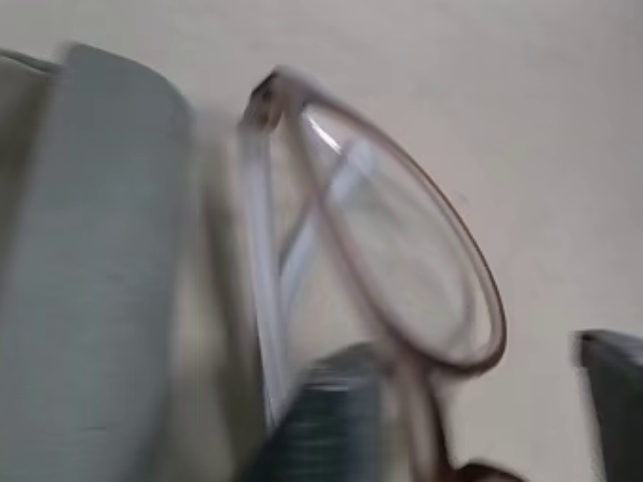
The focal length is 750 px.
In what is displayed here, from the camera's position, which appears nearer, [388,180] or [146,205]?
[146,205]

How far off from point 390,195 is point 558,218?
37 mm

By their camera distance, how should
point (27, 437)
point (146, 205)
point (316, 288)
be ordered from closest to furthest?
point (27, 437)
point (146, 205)
point (316, 288)

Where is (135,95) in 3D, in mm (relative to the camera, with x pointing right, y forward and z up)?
(-26, 111, 21)

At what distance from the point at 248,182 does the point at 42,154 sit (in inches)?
1.65

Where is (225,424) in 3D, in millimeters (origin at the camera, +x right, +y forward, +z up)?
(-15, 117, -29)

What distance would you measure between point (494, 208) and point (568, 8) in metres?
0.072

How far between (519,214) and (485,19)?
0.185ft

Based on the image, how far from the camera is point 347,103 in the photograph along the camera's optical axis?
0.157m

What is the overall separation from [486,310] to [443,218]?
0.069 feet

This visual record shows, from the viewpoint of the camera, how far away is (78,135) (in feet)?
0.343

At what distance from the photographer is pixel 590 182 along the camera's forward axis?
0.159 metres

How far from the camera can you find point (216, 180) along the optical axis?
0.456ft

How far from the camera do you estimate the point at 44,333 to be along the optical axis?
0.287ft

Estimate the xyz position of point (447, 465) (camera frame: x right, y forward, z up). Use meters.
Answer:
(0.020, 0.118, -0.037)

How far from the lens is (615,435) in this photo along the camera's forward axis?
7.9cm

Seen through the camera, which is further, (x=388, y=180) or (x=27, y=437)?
(x=388, y=180)

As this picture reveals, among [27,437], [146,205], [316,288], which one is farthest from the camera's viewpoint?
[316,288]

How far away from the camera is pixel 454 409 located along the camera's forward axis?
0.406 feet

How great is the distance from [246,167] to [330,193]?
0.63 inches

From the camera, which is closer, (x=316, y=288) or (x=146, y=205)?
(x=146, y=205)

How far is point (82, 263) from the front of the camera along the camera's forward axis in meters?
0.095

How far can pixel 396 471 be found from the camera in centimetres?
11.5
